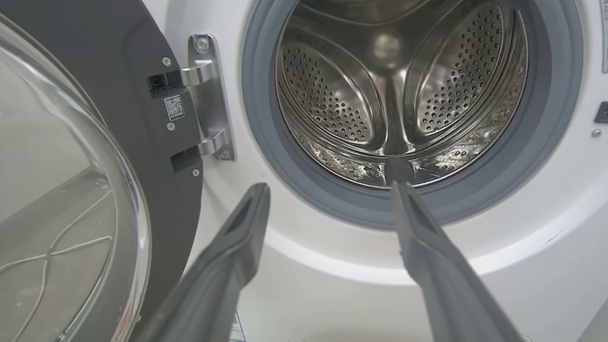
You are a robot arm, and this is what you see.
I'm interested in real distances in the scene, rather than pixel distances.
A straight line from pixel (390,326) to pixel (546,262) would be 0.247 m long.
The range from the camera to pixel (390,326) is 0.478 m.
The image puts pixel (519,180) at a depth of 0.329 m.
Given pixel (104,68) and pixel (15,108), the farther one from the lens is pixel (104,68).
The image puts pixel (204,30) at a depth of 0.327 m.
The vector from pixel (363,108) to pixel (519,180) has a length of 0.443 m.
